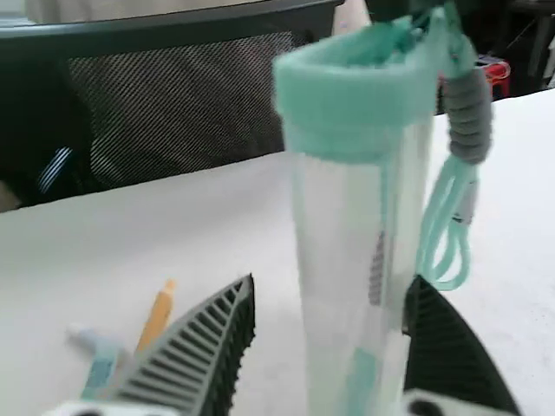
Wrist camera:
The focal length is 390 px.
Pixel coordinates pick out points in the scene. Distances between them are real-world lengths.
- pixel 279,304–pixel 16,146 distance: 13.8 inches
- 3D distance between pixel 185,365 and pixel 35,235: 13.6 inches
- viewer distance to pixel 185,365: 3.6 inches
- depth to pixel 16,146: 16.9 inches
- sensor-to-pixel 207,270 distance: 12.5 inches
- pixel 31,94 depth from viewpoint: 15.1 inches
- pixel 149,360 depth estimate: 3.6 inches
